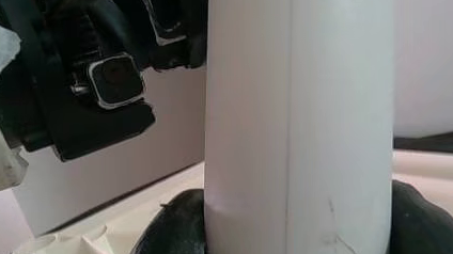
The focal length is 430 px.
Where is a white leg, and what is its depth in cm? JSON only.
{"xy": [299, 96], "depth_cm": 6.8}
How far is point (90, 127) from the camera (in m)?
0.11
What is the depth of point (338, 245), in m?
0.07
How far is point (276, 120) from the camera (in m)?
0.07
